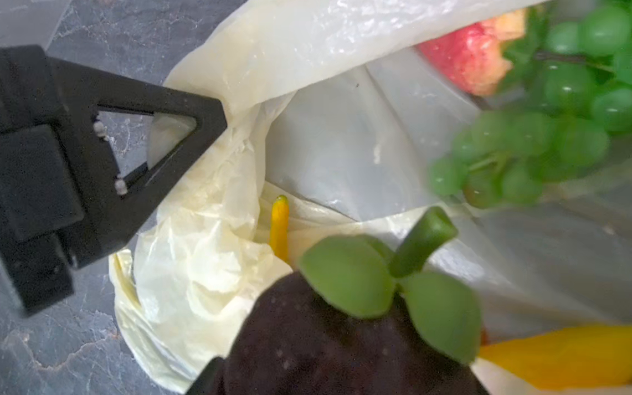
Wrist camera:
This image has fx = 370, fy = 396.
is pixel column 210, row 303 more distant from the lens than pixel column 129, row 18
Answer:
no
I want to know how far pixel column 217, row 155 is from the camera. Give it in millimeters.
Answer:
190 mm
Work out how far pixel column 405, row 138 is from the camera's viewpoint. Give it in millimeters.
Answer:
211 mm
What's the range from the camera to pixel column 628, row 128, in millimeters?
Answer:
146 mm
how far away is pixel column 217, row 155 from pixel column 210, row 303
Give it in millimeters.
Answer:
66 mm
How far off is pixel column 405, row 138 from pixel column 628, row 128, in millimeters?
Answer:
103 mm
Please tell me whether pixel column 379, row 143 or pixel column 353, row 26 is farther from the camera.
Answer:
pixel column 379, row 143
